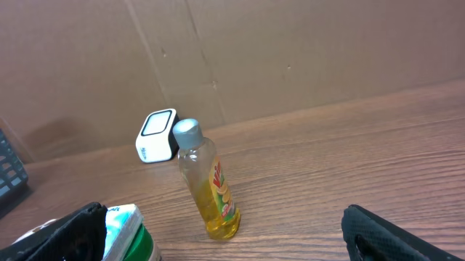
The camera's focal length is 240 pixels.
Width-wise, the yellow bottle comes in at 5 cm.
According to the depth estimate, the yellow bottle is 28 cm from the camera.
